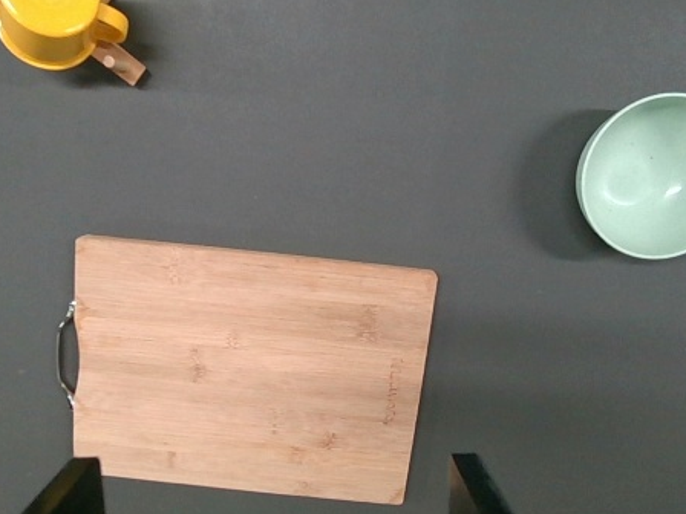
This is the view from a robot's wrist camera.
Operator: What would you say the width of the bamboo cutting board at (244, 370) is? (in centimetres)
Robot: 32.3
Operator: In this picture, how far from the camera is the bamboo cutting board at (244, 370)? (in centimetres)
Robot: 56.0
